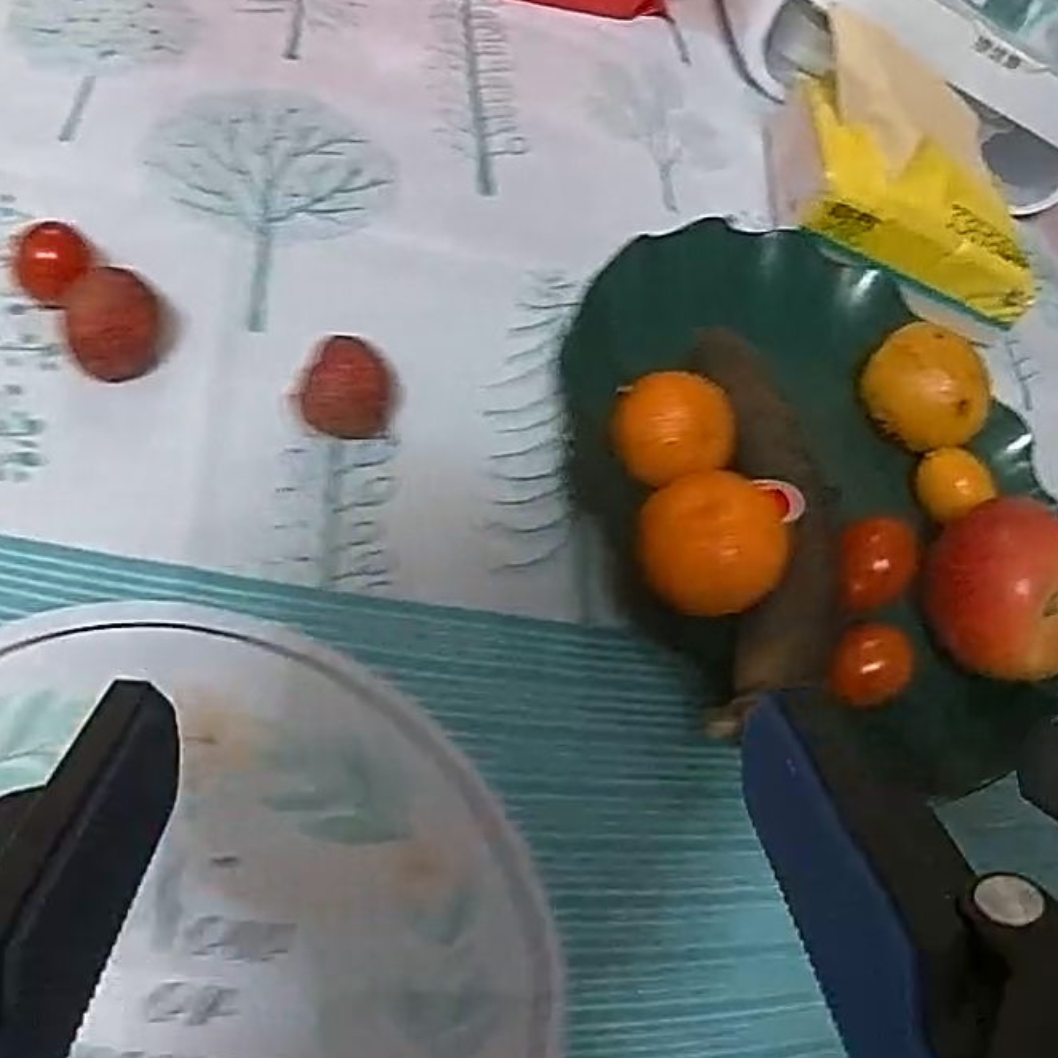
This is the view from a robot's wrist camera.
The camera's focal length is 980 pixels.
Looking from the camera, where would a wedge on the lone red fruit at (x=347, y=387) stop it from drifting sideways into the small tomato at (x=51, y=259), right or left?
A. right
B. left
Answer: B. left
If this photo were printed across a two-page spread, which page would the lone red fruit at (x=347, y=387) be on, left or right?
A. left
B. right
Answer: A. left
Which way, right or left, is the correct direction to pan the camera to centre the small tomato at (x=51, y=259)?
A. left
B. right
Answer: A. left
